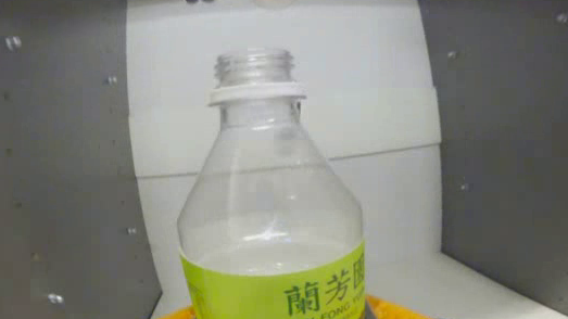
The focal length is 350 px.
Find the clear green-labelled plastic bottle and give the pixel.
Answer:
(270, 266)

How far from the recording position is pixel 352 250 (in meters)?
0.09

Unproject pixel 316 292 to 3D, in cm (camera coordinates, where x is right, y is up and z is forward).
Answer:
(0.8, -3.9, 8.2)

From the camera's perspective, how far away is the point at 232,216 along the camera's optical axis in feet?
0.28

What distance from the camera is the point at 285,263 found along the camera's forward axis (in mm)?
81

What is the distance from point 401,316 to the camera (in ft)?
0.33

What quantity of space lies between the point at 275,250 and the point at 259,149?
0.03 meters

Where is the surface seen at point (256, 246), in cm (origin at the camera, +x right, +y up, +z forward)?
(-0.6, -2.5, 8.3)

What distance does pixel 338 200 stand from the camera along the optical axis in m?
0.09

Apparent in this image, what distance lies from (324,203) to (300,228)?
0.40 inches

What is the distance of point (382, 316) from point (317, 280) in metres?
0.04

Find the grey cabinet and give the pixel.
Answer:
[13,157]

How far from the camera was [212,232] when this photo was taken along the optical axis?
86 mm

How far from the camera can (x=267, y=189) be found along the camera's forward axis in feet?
0.29

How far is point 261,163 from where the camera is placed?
9.0 cm
